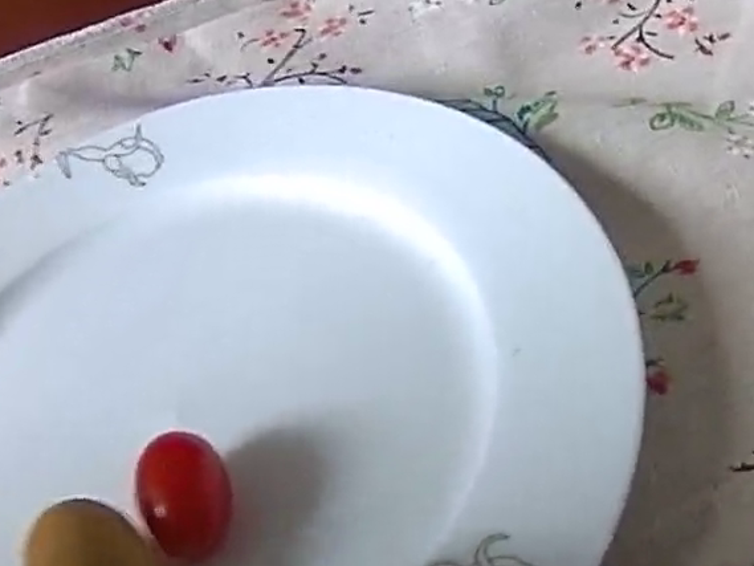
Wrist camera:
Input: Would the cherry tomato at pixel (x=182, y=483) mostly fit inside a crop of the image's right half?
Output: No
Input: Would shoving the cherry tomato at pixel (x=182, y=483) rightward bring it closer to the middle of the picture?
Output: Yes
